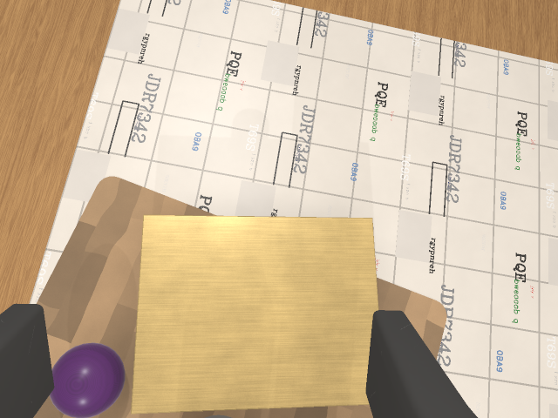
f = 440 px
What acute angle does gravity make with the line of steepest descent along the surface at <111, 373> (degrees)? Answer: 36
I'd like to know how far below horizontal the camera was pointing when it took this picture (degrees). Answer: 74
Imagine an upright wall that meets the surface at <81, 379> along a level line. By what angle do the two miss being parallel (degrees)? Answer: 81
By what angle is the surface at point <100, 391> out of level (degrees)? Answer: 38
